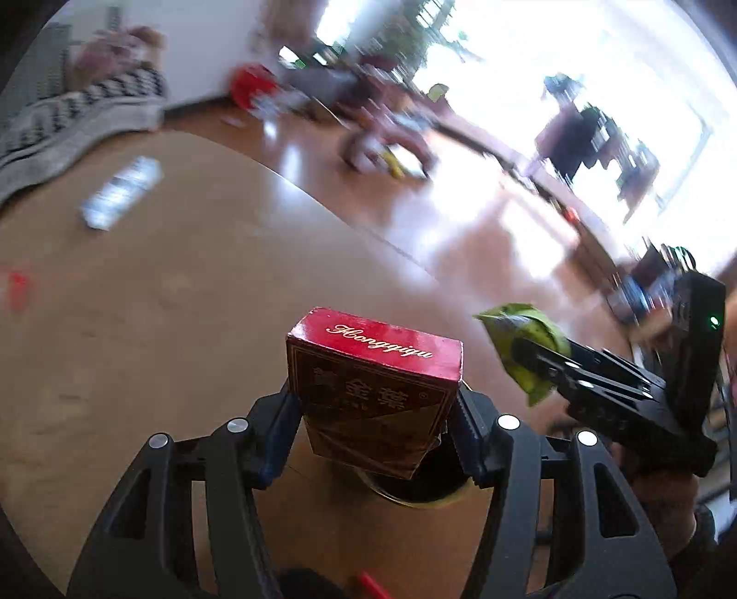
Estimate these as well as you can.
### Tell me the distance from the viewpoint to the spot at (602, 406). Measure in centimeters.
~10.7 cm

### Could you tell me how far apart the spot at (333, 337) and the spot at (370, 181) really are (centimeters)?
~140.6 cm

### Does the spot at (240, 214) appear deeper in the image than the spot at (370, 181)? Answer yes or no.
no

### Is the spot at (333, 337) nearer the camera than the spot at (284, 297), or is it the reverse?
the spot at (333, 337)

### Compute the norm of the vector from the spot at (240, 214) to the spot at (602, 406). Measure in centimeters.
~34.1 cm

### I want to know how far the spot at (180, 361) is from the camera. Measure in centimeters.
~16.3 cm

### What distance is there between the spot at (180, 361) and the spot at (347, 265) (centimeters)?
~17.3 cm

